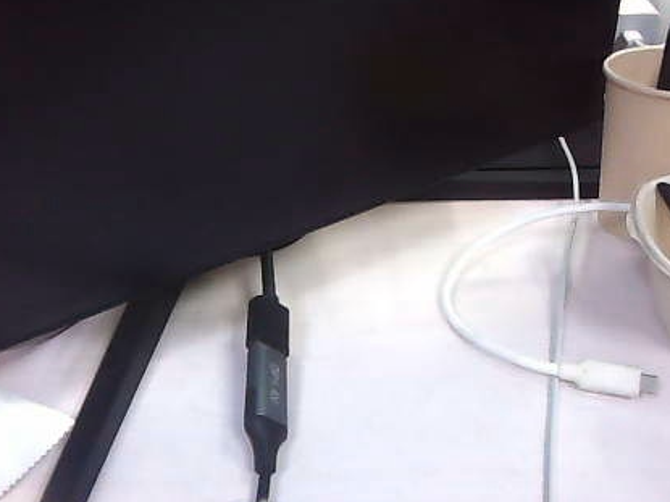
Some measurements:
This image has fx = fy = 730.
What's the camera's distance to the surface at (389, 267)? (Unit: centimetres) 40.0 cm or so.
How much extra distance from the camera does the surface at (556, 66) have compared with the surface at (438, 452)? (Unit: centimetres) The surface at (556, 66) is farther by 9.3 cm.
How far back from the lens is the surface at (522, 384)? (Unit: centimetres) Estimated at 32.0 cm.
